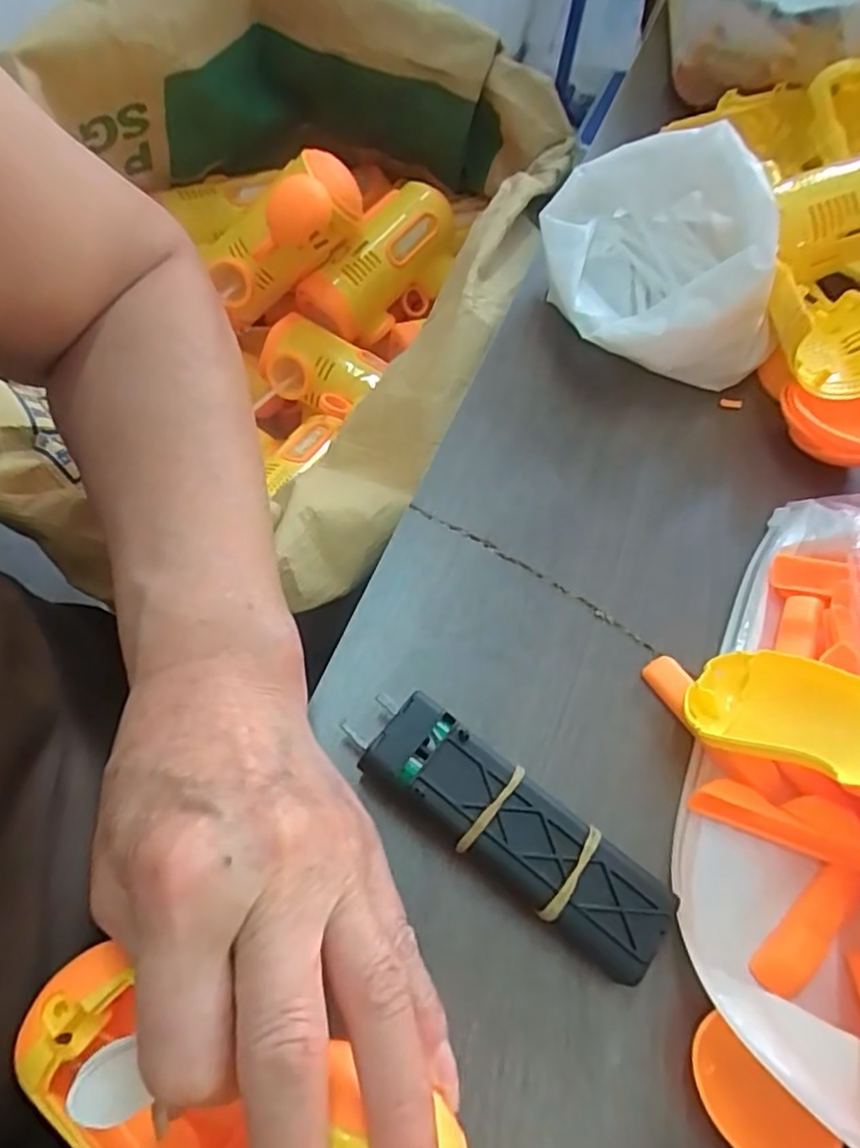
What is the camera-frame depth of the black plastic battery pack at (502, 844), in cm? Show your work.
Opposite edges: (345, 726), (645, 974)
Real span parallel to the image plane ≈ 13.1 cm
Span in the image = √((645 − 345)² + (974 − 726)²) = 389 px
Focal length ≈ 680 px
Distance from the camera = focal length × real span / span in the image = 680 × 13.1 / 389 = 22.9 cm
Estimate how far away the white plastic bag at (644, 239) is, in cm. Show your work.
Opposite edges: (721, 120), (721, 391)
Real span parallel to the image plane ≈ 13.8 cm
Span in the image = 391 − 120 = 271 px
Distance from the camera = focal length × real span / span in the image = 680 × 13.8 / 271 = 34.6 cm
